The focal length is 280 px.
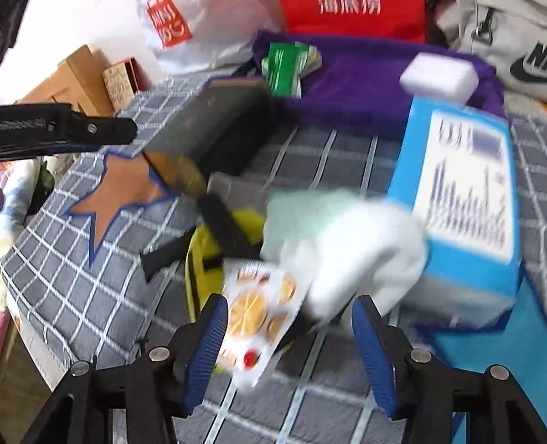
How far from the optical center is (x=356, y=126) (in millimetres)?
254

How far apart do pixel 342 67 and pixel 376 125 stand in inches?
6.81

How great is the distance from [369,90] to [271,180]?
17.8 cm

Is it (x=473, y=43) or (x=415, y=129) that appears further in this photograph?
(x=473, y=43)

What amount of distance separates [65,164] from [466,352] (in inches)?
47.21

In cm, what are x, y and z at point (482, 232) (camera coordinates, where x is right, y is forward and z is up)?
(11.2, 12.1, -0.5)

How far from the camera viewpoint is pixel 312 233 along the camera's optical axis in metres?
0.164

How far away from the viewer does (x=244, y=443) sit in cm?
13.6

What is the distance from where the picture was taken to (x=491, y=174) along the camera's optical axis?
0.138 metres

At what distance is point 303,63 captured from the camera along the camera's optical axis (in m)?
0.332

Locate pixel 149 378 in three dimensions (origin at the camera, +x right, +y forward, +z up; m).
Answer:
(-0.034, 0.062, -0.042)

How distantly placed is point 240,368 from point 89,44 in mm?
1086

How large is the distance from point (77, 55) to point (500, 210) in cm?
106.4

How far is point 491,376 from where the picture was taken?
0.051 m

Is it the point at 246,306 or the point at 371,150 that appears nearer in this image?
the point at 246,306

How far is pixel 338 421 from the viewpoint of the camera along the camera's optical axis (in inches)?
5.24

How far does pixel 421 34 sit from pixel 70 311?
1.866 feet

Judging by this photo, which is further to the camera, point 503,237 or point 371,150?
point 371,150

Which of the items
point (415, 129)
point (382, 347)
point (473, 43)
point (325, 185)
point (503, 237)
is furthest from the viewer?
point (473, 43)

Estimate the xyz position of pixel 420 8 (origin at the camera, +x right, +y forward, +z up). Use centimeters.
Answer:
(20.1, 27.0, 30.5)

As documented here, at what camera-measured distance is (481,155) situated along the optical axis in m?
0.148

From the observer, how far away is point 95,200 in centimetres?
31.3

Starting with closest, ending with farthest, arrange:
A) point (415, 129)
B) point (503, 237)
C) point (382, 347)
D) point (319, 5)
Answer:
point (382, 347) < point (503, 237) < point (415, 129) < point (319, 5)
